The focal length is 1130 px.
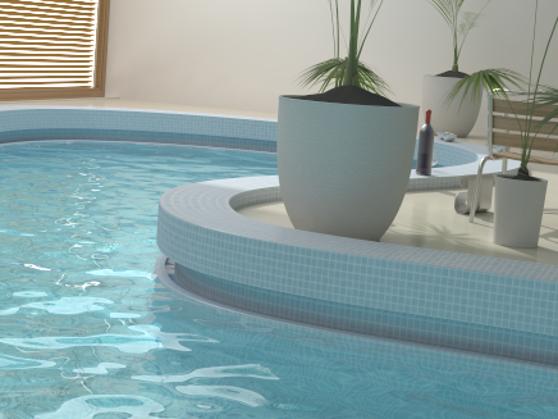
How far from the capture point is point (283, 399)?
376 centimetres

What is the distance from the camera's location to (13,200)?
291 inches

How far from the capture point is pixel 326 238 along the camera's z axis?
4873 millimetres

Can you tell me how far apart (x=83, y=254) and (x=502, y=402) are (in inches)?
103

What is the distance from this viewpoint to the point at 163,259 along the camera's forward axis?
229 inches

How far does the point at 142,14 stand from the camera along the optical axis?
583 inches

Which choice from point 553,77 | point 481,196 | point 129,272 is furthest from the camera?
point 553,77

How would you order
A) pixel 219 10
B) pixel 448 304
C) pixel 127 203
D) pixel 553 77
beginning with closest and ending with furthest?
pixel 448 304 → pixel 127 203 → pixel 553 77 → pixel 219 10

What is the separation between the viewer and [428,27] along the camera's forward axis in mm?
13528

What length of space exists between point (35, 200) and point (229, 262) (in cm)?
298

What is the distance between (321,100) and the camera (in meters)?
5.28

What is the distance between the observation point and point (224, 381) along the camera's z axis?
12.8 feet

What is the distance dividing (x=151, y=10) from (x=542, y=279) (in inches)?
437

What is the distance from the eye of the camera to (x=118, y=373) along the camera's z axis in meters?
3.87

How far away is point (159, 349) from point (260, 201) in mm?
2247

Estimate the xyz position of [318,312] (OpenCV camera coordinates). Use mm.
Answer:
(158, 422, 4768)

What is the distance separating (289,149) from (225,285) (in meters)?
0.70

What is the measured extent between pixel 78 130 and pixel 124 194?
378cm

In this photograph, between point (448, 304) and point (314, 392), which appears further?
point (448, 304)

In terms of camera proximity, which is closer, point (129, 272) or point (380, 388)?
point (380, 388)

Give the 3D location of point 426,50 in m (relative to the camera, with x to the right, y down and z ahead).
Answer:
(1.75, -1.89, 13.57)

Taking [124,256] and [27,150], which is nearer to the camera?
[124,256]

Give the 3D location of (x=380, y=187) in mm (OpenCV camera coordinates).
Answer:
(454, -100, 5159)
